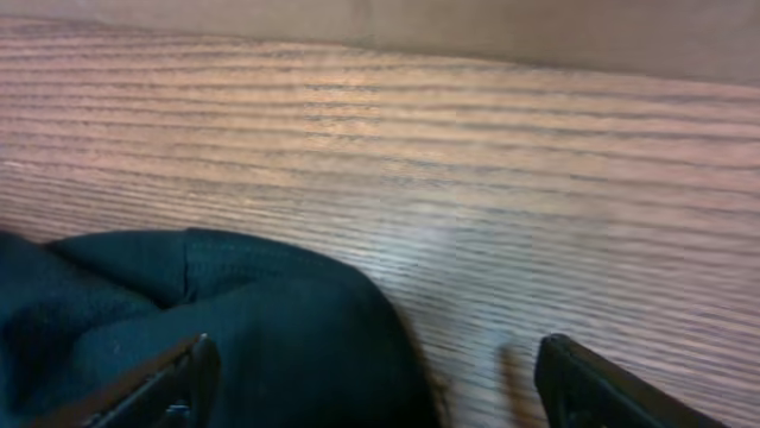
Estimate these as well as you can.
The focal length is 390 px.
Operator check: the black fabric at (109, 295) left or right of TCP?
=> Left
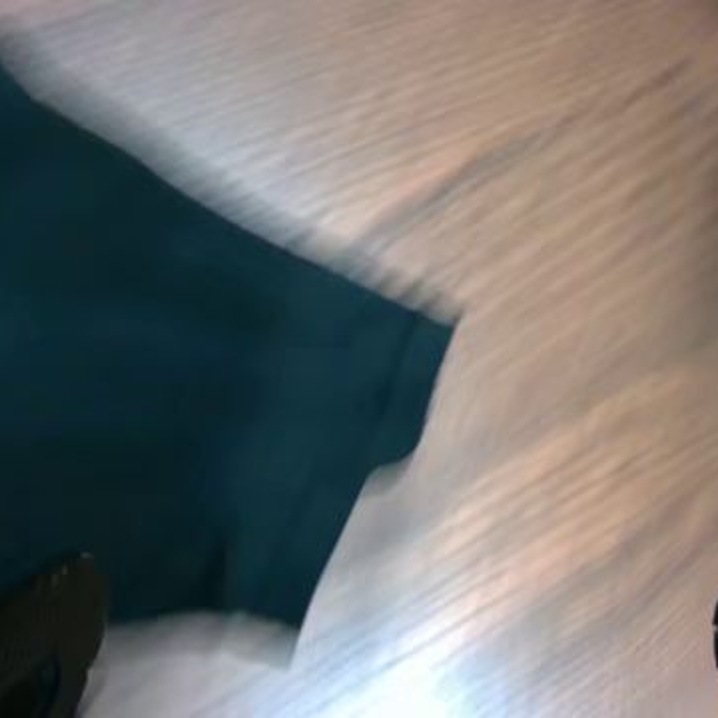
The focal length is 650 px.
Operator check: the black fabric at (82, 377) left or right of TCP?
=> Left
